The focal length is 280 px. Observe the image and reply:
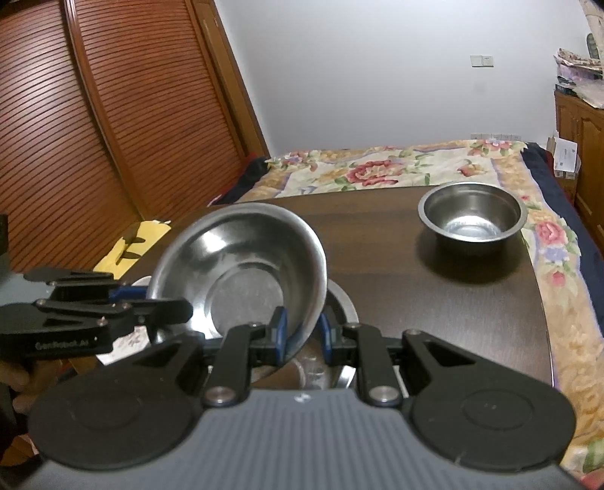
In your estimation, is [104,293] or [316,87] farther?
[316,87]

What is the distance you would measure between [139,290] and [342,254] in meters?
0.239

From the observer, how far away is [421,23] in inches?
52.59

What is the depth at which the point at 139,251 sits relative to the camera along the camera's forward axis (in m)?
0.829

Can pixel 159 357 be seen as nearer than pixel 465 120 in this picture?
Yes

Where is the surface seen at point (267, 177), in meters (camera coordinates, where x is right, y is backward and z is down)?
(-0.193, -1.407, -0.365)

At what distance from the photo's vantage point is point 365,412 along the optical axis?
0.049 meters

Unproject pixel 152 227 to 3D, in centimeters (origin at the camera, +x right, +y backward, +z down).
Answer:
(-53.7, -88.0, -7.4)

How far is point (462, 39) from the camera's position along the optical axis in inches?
50.61

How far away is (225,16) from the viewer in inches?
69.91

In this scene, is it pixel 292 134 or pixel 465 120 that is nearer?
pixel 465 120

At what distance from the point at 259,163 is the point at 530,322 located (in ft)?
4.711

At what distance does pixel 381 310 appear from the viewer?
25.6cm

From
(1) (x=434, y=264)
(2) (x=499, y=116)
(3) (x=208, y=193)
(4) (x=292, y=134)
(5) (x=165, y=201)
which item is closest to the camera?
(1) (x=434, y=264)

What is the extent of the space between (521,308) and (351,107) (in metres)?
2.139

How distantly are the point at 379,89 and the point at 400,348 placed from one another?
85.49 inches

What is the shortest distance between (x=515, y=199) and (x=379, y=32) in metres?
1.975

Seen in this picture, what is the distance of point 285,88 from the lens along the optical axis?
208.7 centimetres

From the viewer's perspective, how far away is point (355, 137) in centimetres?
213.3

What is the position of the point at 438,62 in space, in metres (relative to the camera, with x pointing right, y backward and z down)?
(0.942, -1.480, -1.314)

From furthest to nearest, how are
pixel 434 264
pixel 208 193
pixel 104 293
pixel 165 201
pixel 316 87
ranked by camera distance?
1. pixel 316 87
2. pixel 208 193
3. pixel 165 201
4. pixel 434 264
5. pixel 104 293

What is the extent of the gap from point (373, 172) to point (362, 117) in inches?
41.70

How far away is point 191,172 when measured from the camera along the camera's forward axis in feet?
3.925
